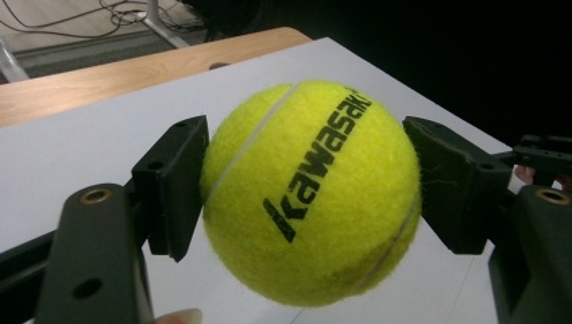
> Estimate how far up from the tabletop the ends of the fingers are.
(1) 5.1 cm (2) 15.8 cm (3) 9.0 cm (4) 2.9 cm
(2) 15.8 cm
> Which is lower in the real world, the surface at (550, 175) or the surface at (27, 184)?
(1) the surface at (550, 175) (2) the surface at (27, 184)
(2) the surface at (27, 184)
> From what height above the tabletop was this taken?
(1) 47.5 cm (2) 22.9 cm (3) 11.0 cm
(2) 22.9 cm
